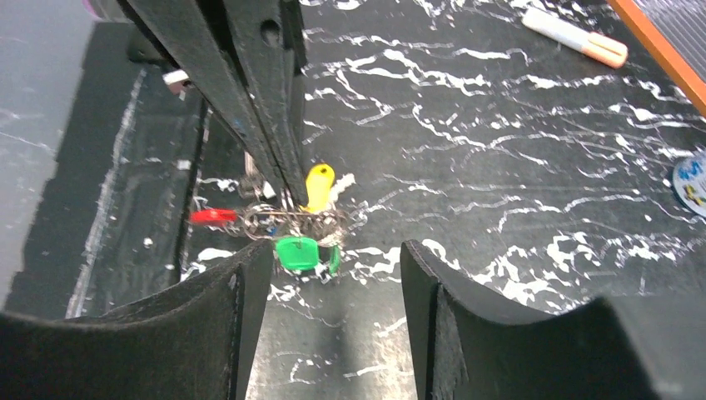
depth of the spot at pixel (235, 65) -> ~149 millimetres
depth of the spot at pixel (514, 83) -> ~383 millimetres
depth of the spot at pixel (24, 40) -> ~367 millimetres
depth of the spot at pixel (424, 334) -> ~93 millimetres
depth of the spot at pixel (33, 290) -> ~274 millimetres
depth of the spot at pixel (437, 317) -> ~80 millimetres
